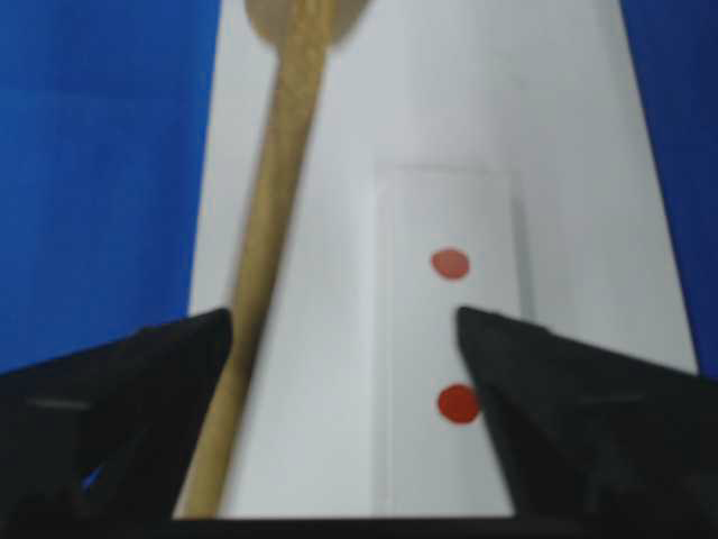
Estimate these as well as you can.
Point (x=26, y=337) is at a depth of 12.0 inches.
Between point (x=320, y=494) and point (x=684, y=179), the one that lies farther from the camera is point (x=684, y=179).
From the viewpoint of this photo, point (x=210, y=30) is 15.2 inches away.
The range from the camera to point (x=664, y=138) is 14.6 inches.
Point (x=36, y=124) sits 13.9 inches from the camera.
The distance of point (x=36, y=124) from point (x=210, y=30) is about 4.0 inches.
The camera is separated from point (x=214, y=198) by 13.4 inches.
